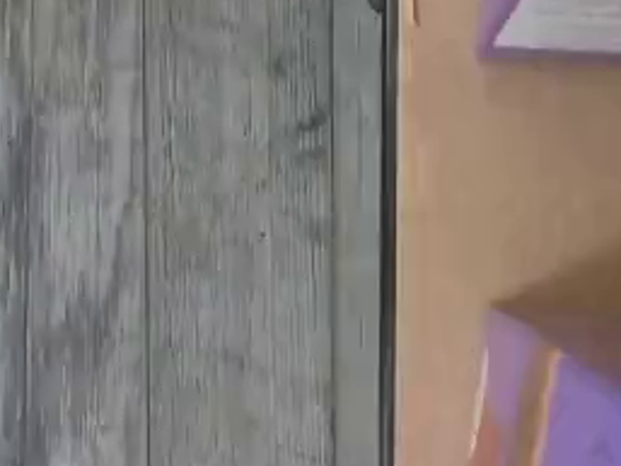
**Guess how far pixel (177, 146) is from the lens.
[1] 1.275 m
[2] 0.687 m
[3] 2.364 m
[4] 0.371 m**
4

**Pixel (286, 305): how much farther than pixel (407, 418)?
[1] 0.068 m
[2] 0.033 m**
1

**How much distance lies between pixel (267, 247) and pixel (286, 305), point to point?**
0.015 m.

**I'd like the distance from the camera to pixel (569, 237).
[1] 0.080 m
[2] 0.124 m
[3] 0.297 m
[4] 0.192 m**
3

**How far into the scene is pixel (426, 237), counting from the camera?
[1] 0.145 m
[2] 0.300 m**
2

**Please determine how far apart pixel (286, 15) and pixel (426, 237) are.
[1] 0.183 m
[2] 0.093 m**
2

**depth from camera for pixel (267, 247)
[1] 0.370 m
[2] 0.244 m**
1

